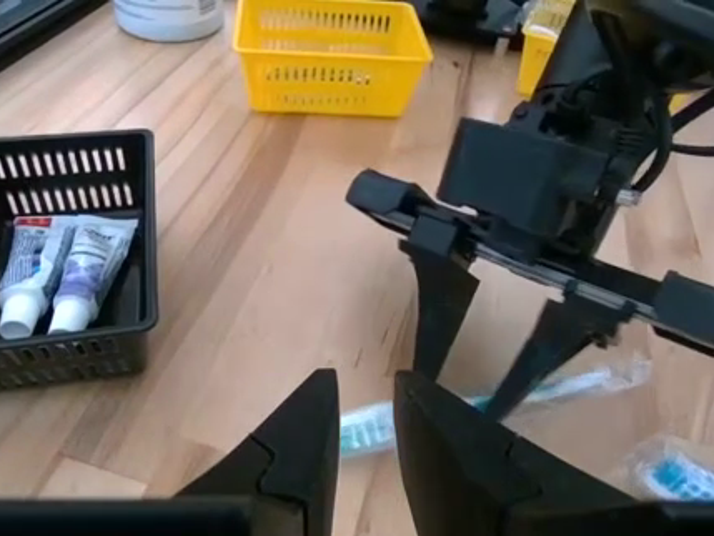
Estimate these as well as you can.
Operator: Which way should the black basket located at (x=12, y=177) slide to reach the farther side edge of the photo, right or left?
Robot: right
Operator: If this photo were printed on thin paper and viewed from the back against a light, which side would the black basket located at (x=12, y=177) be on, right or left?
Robot: right
